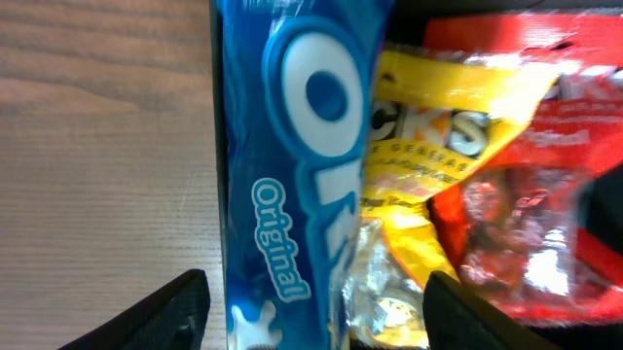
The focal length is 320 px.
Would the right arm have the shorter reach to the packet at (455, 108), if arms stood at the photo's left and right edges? yes
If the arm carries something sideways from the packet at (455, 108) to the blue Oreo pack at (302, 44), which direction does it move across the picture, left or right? left
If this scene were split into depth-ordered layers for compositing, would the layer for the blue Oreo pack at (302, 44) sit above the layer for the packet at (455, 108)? yes
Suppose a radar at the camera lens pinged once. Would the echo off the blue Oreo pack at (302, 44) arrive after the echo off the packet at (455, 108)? no
